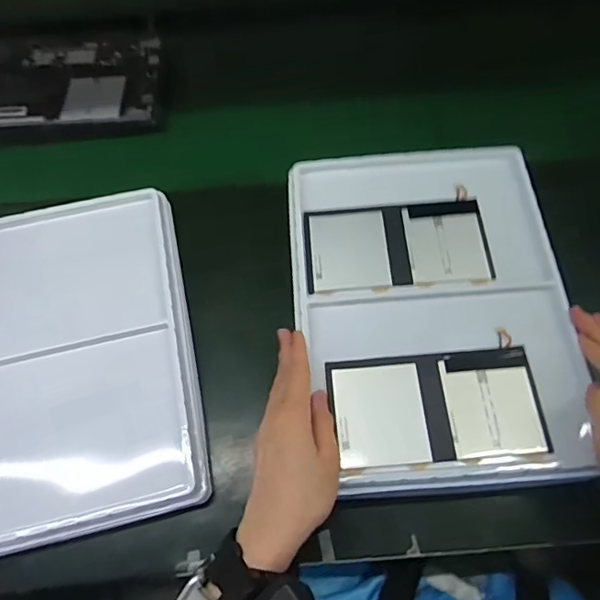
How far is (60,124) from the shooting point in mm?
625

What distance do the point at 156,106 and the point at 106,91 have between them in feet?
0.244

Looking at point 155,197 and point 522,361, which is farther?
point 155,197

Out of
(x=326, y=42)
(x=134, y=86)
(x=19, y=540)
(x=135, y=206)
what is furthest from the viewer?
(x=326, y=42)

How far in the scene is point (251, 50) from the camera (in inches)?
37.65

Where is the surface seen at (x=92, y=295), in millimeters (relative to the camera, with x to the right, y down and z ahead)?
(-218, -5, 545)

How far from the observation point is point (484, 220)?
0.494m

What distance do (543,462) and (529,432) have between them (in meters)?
0.024

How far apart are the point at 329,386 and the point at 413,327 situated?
92 mm

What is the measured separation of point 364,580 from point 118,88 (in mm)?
620

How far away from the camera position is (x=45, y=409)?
52.0 cm

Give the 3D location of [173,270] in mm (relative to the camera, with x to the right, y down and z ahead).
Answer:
(-128, -30, 525)

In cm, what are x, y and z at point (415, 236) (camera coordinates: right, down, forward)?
(11.2, -6.1, 49.4)

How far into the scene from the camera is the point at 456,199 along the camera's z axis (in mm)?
514

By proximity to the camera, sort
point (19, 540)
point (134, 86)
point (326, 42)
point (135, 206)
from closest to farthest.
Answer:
point (19, 540)
point (135, 206)
point (134, 86)
point (326, 42)

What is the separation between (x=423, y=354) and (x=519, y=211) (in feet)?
0.577

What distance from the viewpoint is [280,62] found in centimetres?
94.6

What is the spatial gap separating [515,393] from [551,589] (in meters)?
0.248

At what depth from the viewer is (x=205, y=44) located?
97.5 cm

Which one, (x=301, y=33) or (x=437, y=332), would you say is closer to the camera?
(x=437, y=332)

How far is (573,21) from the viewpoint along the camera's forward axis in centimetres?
86.8

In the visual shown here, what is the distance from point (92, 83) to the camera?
25.78 inches
